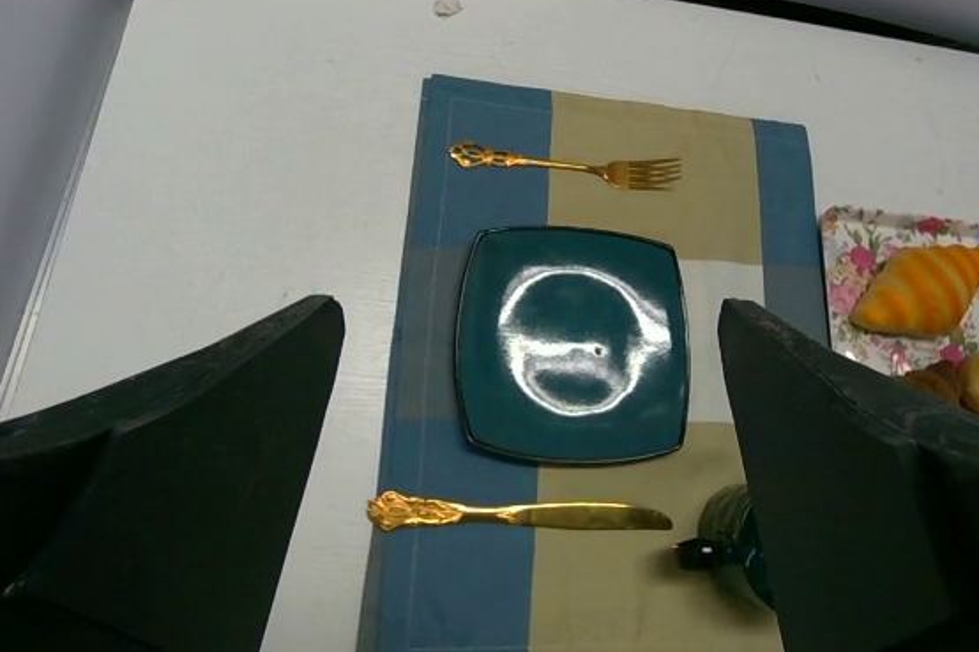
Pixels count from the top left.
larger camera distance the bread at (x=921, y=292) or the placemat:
bread
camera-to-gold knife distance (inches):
19.4
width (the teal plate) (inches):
7.2
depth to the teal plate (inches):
21.3
